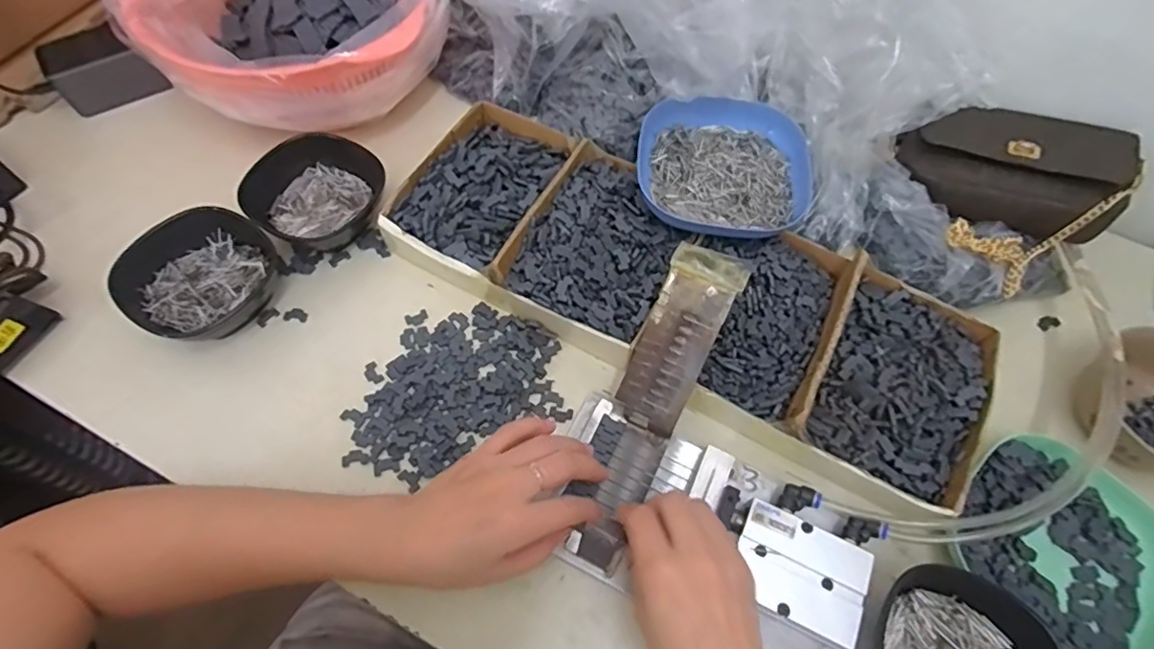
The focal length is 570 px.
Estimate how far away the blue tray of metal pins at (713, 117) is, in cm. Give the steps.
Opposite edges: (636, 169), (812, 170)
Real span ≈ 15.2 cm
Span in pixels = √((812 − 636)² + (170 − 169)²) = 176 px
Depth = focal length × real span / span in pixels = 570 × 15.2 / 176 = 49.2 cm
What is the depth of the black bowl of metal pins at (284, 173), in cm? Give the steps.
Opposite edges: (237, 191), (383, 191)
Real span ≈ 12.8 cm
Span in pixels = 383 − 237 = 146 px
Depth = focal length × real span / span in pixels = 570 × 12.8 / 146 = 50.0 cm
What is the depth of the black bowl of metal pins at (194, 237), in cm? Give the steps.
Opposite edges: (112, 265), (286, 265)
Real span ≈ 14.1 cm
Span in pixels = 286 − 112 = 174 px
Depth = focal length × real span / span in pixels = 570 × 14.1 / 174 = 46.2 cm
